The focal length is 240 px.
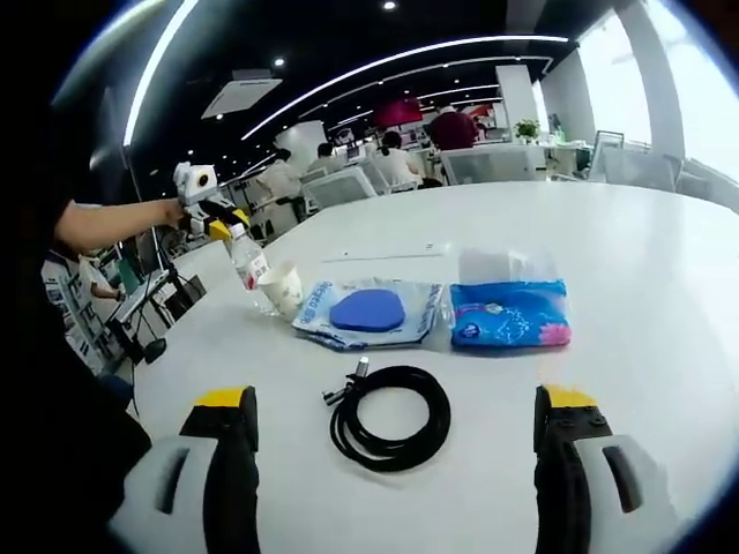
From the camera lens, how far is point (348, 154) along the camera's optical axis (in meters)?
3.46

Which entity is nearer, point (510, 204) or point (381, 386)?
point (381, 386)

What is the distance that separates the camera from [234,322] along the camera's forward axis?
1.479 ft

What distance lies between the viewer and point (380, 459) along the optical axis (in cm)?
16.8

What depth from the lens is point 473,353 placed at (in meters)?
0.25

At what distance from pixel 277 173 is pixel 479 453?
3.85 meters

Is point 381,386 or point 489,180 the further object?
point 489,180

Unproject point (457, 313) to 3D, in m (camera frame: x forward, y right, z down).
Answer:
(0.261, 0.075, 0.034)

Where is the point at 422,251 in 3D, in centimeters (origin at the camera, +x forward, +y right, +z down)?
(49.7, 6.6, -6.4)

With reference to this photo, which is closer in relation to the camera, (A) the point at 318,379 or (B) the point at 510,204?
(A) the point at 318,379

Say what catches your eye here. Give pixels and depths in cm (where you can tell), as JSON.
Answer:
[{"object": "coiled black cable", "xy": [389, 418]}, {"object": "paper cup", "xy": [283, 289], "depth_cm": 35.7}, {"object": "bag", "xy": [367, 309], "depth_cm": 34.3}, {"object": "clear bottle", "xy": [248, 268]}]

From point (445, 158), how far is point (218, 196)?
3.289ft

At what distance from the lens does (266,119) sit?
147.51 inches

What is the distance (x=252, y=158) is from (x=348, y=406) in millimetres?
6492

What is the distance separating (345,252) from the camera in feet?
1.99

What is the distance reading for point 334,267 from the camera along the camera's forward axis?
0.54 metres

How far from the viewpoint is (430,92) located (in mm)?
4249

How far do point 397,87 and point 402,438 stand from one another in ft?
19.56
